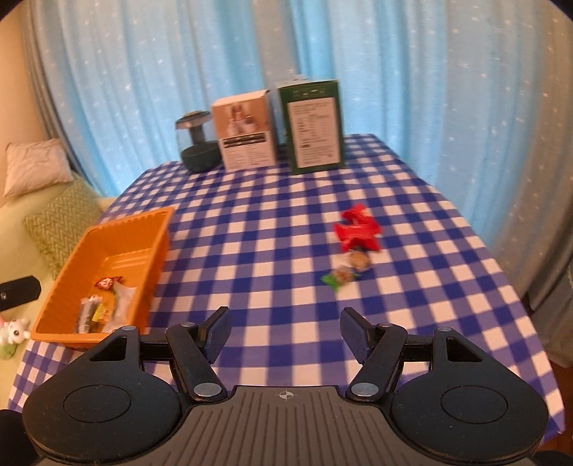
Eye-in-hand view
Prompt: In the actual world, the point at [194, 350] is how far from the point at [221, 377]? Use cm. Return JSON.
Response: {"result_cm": 22.2}

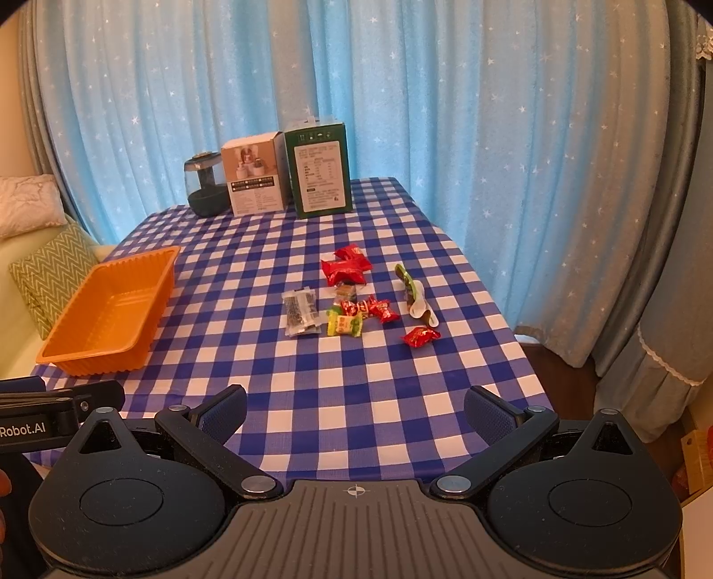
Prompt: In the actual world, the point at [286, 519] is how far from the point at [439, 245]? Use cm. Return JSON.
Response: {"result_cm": 59.0}

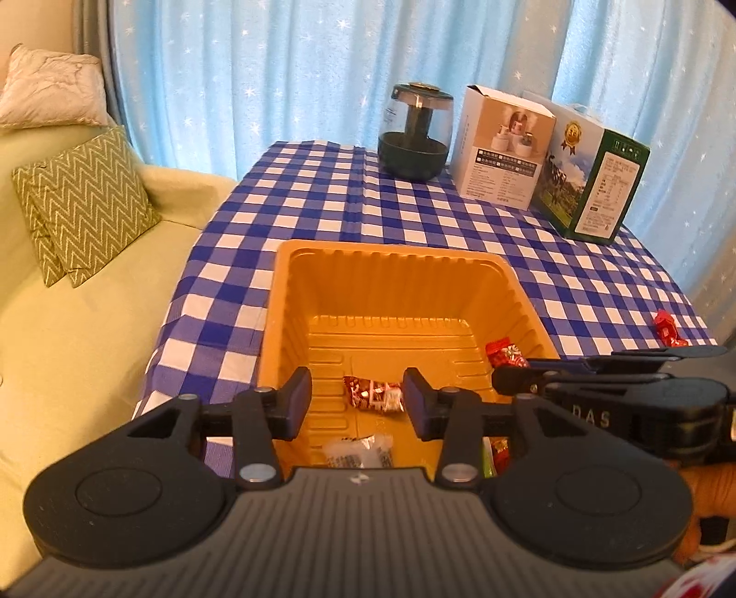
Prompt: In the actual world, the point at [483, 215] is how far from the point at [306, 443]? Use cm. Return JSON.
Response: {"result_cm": 43.9}

